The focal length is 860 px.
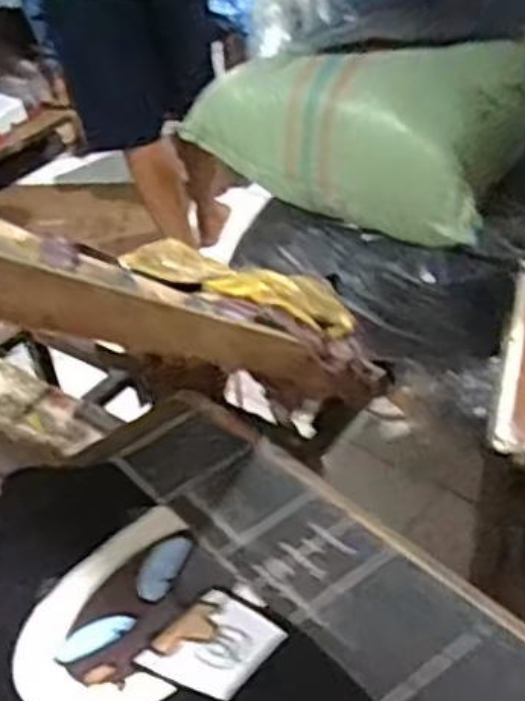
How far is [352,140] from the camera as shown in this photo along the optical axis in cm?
157.3

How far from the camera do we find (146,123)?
2.441m

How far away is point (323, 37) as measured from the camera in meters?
1.523

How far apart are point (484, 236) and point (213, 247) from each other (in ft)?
5.132

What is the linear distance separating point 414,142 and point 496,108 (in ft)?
0.571

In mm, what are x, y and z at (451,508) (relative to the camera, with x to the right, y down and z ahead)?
(403, 339, 1799)

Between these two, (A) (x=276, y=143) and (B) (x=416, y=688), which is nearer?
(B) (x=416, y=688)

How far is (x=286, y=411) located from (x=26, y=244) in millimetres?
366

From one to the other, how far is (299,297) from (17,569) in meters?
0.472

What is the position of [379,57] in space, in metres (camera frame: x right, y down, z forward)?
(0.197, -0.482, 1.498)

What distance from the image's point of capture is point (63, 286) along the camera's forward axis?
55.7 centimetres

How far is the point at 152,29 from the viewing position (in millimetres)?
2309

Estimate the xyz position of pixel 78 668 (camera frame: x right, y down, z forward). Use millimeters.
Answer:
(-132, 228, 600)

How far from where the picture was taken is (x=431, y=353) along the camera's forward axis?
1756 mm

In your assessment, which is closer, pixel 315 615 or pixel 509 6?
pixel 315 615

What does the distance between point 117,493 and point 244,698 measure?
273 millimetres

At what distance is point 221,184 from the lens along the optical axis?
9.617ft

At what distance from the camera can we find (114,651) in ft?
1.985

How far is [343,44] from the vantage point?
1.515 meters

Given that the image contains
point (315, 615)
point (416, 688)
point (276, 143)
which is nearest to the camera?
point (416, 688)

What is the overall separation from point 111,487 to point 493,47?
1.076 m

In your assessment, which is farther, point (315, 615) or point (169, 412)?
point (169, 412)

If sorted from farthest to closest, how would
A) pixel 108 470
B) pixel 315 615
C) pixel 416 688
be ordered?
pixel 108 470 > pixel 315 615 > pixel 416 688
